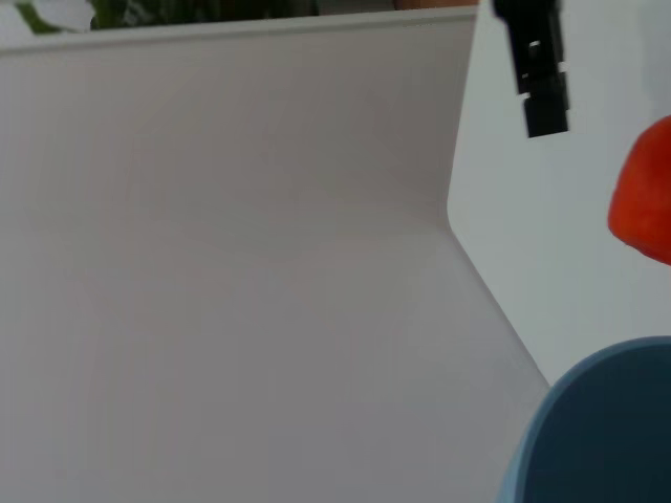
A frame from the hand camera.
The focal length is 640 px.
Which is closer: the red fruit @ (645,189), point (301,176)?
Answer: The red fruit @ (645,189)
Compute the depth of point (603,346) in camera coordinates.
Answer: 46.6 cm
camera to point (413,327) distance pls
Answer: 61.0 cm
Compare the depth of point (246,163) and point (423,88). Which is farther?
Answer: Point (423,88)
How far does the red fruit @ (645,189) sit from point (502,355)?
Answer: 29.2 cm
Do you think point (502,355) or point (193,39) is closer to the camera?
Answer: Point (502,355)
